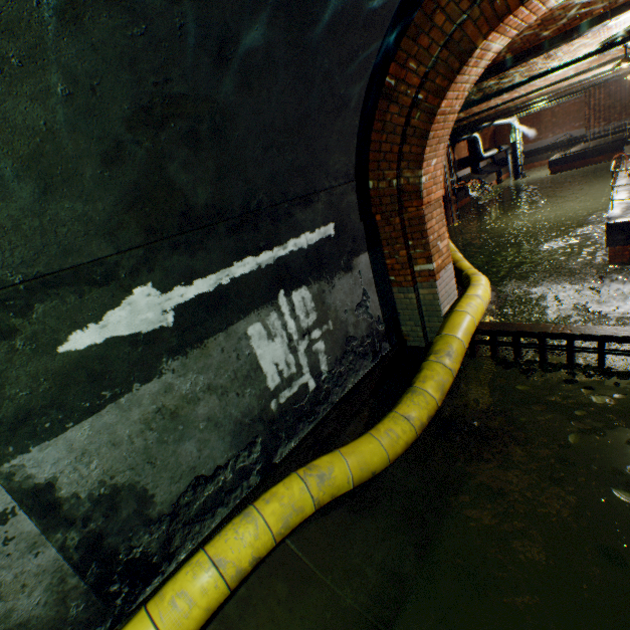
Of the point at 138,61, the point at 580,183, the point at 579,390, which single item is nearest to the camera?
the point at 138,61

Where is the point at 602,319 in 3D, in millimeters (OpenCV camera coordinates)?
(5119, 70, 5733)

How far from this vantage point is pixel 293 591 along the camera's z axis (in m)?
2.73

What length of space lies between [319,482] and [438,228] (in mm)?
3685

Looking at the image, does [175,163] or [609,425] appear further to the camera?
[609,425]

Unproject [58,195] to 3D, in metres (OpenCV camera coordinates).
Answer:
(-1.52, -0.71, 1.90)

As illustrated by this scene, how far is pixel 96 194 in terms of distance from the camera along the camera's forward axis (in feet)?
6.73

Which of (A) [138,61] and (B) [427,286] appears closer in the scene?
(A) [138,61]

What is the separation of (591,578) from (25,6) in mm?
4833

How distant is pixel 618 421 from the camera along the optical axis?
11.6ft

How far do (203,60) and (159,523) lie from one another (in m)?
3.45

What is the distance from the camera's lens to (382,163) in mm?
4166

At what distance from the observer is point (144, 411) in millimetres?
2503

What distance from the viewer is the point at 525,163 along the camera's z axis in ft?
123

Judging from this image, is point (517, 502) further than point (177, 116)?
Yes

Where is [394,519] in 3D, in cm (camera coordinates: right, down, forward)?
(77, 199, 312)

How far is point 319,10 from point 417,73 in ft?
5.00

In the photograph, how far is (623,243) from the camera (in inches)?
349

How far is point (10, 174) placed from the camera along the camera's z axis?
1.71 meters

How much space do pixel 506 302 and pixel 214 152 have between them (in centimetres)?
615

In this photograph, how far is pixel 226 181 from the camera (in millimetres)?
2738

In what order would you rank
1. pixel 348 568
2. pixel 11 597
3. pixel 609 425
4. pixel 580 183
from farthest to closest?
pixel 580 183, pixel 609 425, pixel 348 568, pixel 11 597

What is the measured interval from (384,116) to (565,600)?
4.85m
